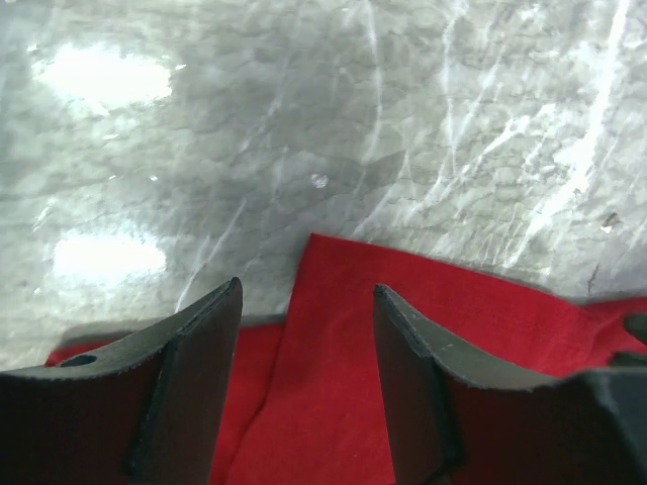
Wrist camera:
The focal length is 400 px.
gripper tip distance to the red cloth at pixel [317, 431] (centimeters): 10.3
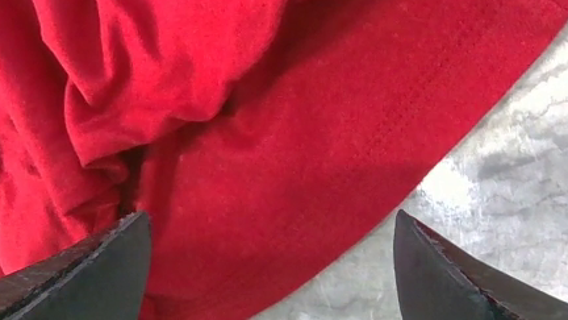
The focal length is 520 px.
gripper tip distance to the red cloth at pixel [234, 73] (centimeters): 6.2
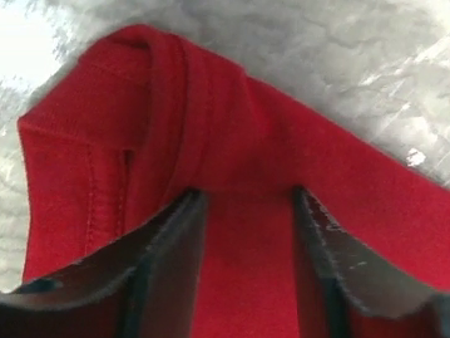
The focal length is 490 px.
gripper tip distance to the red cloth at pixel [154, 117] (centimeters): 3.9
